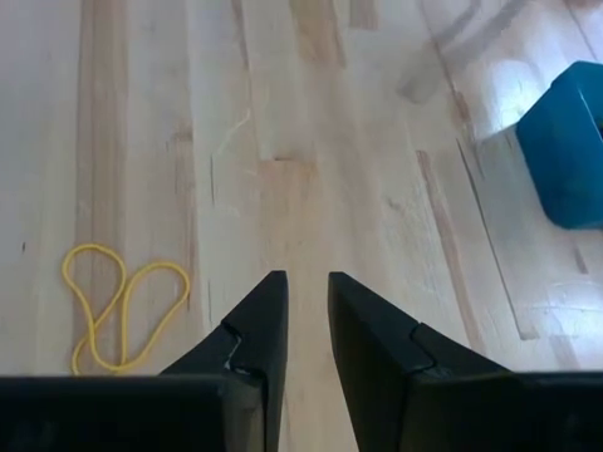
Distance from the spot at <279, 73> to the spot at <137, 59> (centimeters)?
Just about 11 centimeters.
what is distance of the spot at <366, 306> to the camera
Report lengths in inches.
3 inches from the camera.
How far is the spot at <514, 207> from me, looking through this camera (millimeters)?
Roughly 346 millimeters.
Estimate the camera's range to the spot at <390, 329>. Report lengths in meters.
It's about 0.08 meters away.
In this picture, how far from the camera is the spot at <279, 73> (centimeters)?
33 centimeters from the camera.
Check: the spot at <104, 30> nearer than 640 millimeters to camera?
yep
